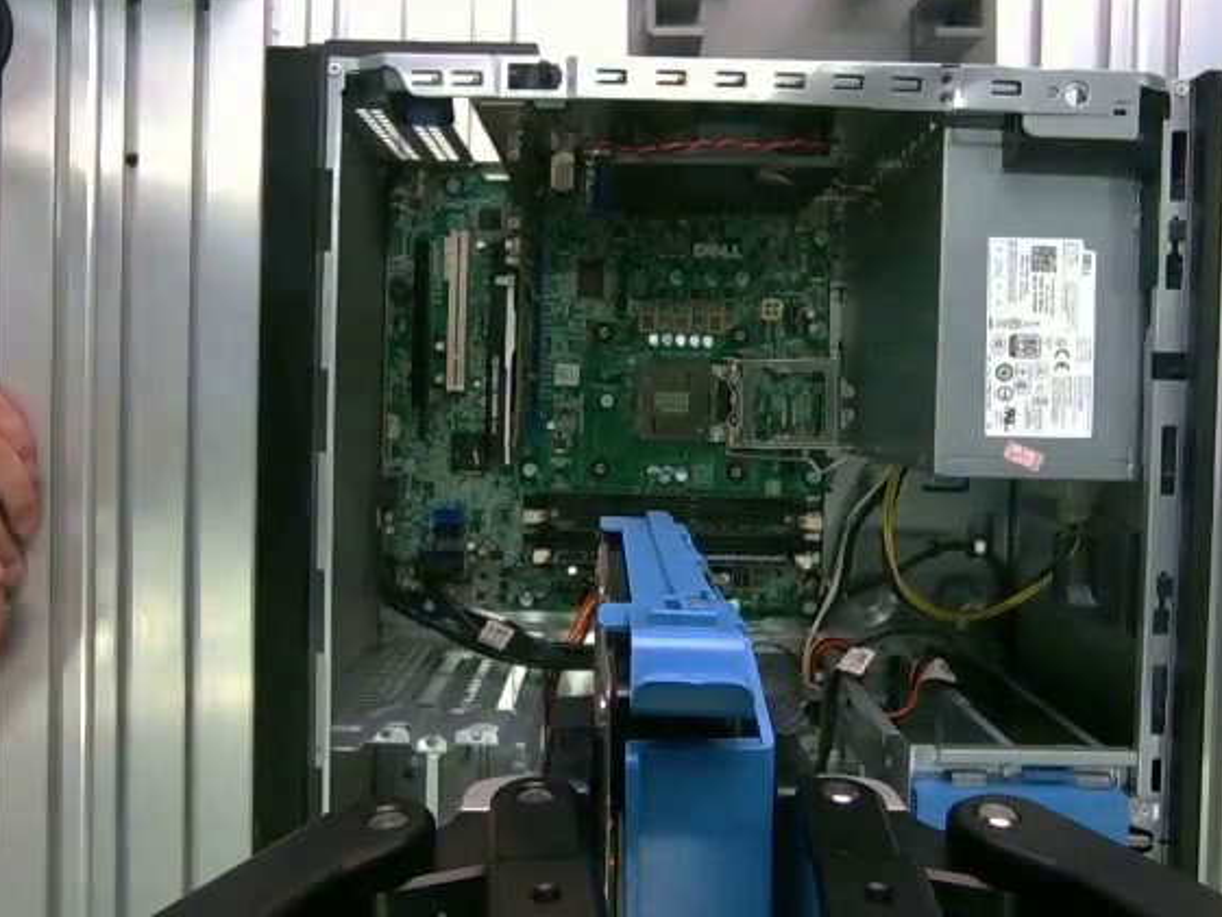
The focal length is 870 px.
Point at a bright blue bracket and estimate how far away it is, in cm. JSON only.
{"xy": [700, 791], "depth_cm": 12.2}
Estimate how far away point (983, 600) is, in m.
0.485
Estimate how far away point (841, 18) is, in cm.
48.5
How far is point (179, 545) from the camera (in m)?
0.498
